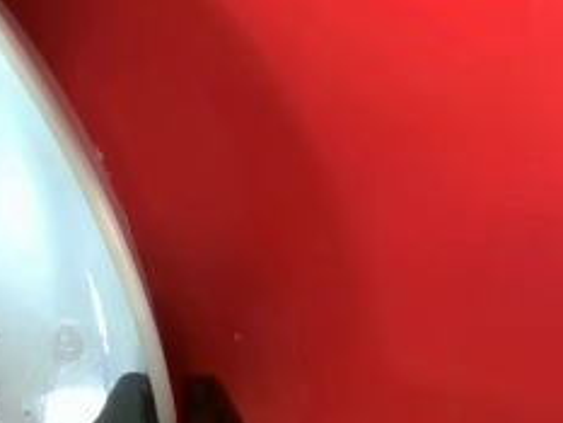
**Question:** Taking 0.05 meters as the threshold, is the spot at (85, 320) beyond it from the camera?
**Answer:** yes

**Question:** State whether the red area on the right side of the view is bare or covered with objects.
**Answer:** The red area on the right is bare.

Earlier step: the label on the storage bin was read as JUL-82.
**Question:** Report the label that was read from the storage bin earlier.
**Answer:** The storage bin's label was read as JUL-82.

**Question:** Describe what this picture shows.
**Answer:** A close-up view shows a glossy white object with a curved pale rim at the left, against a smooth red surface, with dark gripper tips at the bottom.

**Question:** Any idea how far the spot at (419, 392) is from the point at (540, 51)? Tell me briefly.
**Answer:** Estimated: 0.043 meters.

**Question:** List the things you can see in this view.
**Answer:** A shiny white object with a curved rim, a plain red surface, and dark gripper tips at the bottom edge.

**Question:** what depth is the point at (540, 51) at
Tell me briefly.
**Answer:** About 0.085 meters.

